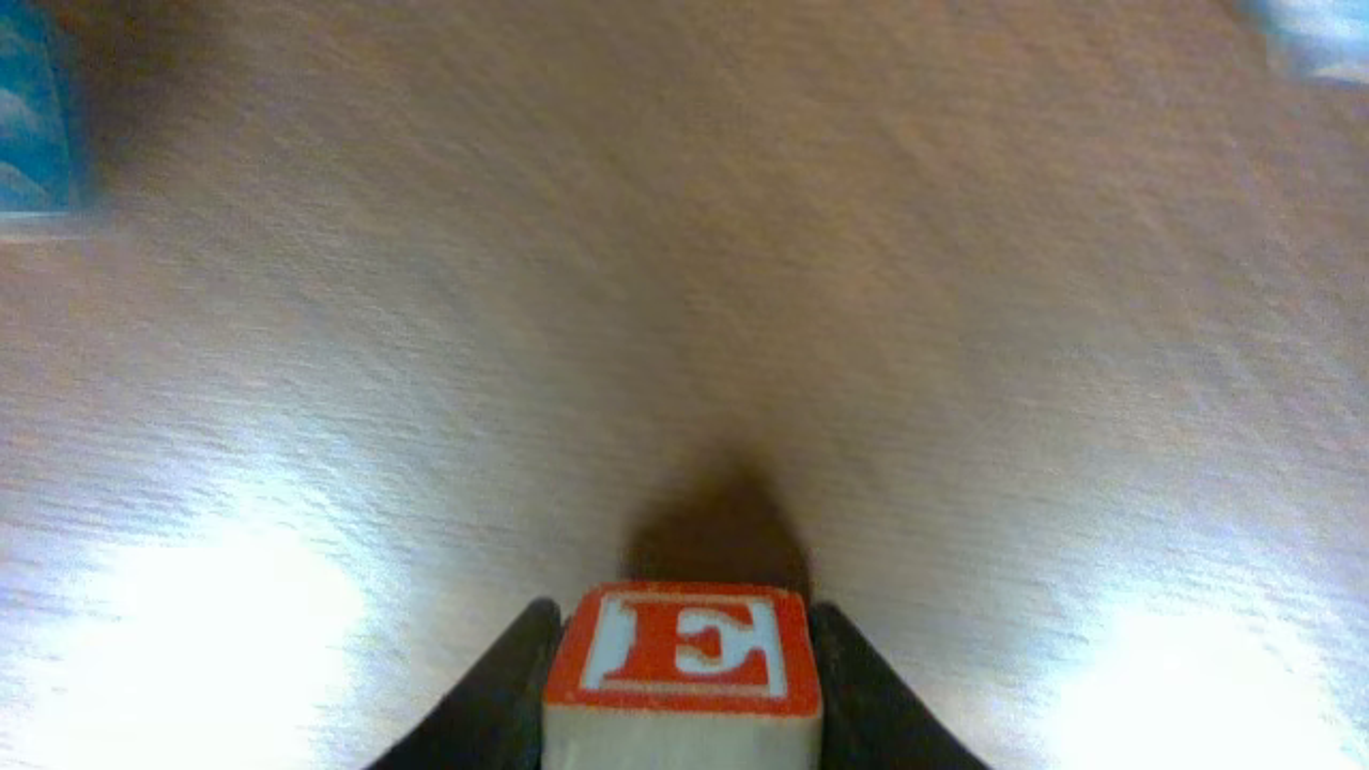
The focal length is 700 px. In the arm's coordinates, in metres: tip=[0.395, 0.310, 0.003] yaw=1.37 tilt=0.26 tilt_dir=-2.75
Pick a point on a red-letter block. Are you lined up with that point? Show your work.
Red-letter block: at (681, 685)
Going straight down, the gripper lands at: (676, 637)
Gap right in the image ~ 0.004 m
Gap up in the image ~ 0.007 m (measured parallel to the ground, though from here the point appears below the landing spot)
Image right, in the arm's axes = (cos(yaw), sin(yaw)) = (cos(1.37), sin(1.37)) = (0.199, 0.980)
Image up, in the arm's axes = (-sin(yaw), cos(yaw)) = (-0.980, 0.199)
Move = gap right * image right + gap up * image up = 0.004 * (0.199, 0.980) + 0.007 * (-0.980, 0.199) = (-0.006, 0.005) m
Goal = tip + move = (0.395, 0.310) + (-0.006, 0.005) = (0.389, 0.315) m
Length of the move = sqrt((-0.006)**2 + 0.005**2) = 0.008 m
Lined up (within 0.02 m)? 0.008 < 0.02, so yes
